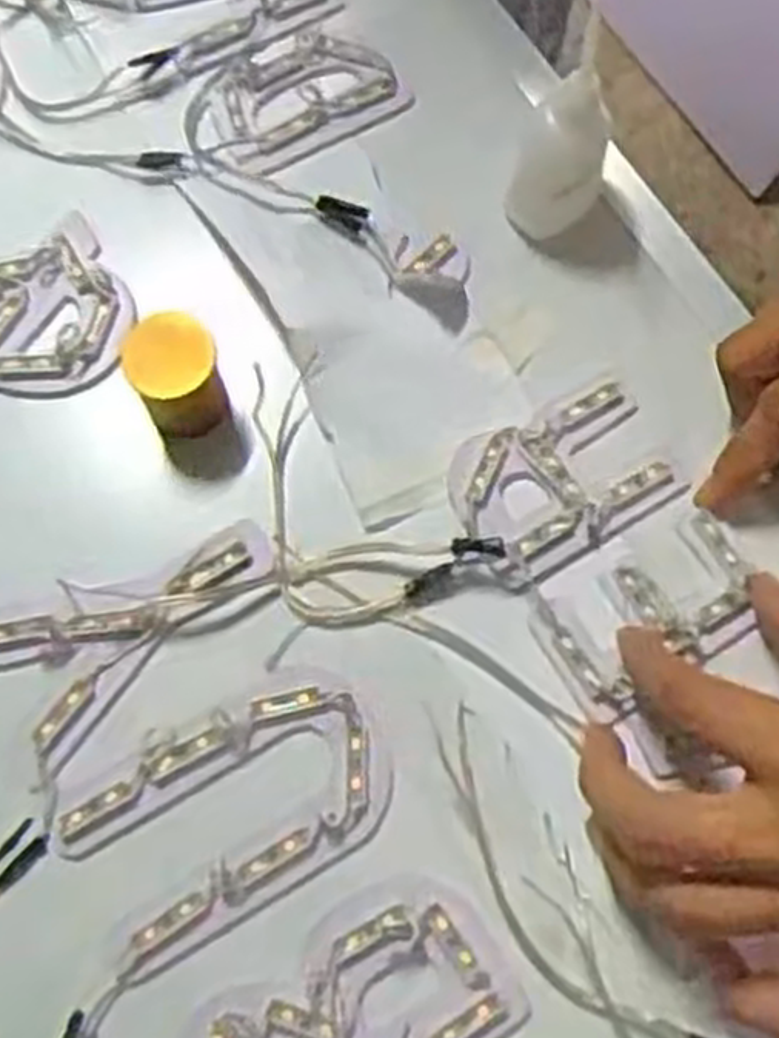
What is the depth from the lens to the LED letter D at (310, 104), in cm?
51.0
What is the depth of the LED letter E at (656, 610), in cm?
41.9
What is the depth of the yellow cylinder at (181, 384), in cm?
43.5
